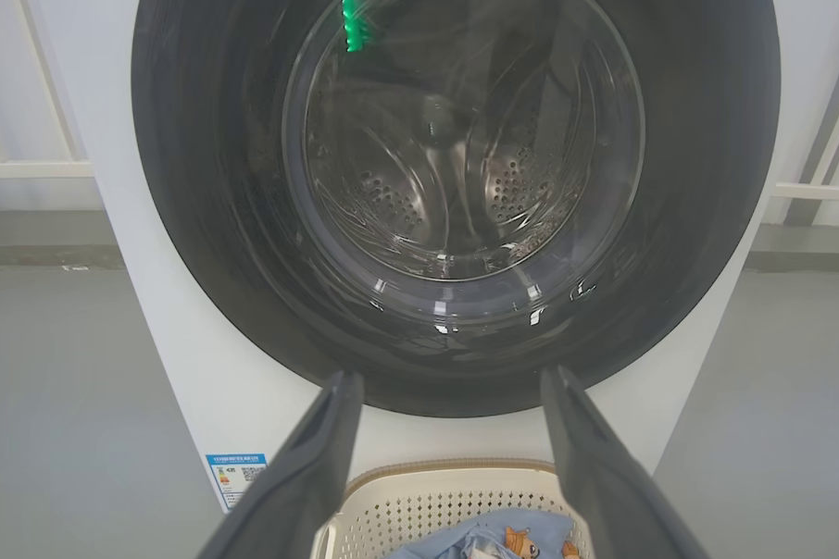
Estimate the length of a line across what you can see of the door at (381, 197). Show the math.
True size: about 47.7 cm
Endpoints: (153, 197), (758, 197)
Size in pixels = 758 - 153 = 605 px
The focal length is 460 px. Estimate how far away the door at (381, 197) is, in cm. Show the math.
Distance from the camera = focal length * true size / size in pixels = 460 * 47.7 / 605 = 36.3 cm
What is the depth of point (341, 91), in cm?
36.3
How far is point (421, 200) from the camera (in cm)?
43.9
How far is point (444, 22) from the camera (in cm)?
34.4
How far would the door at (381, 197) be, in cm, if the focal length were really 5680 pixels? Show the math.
Distance from the camera = focal length * true size / size in pixels = 5680 * 47.7 / 605 = 447.8 cm
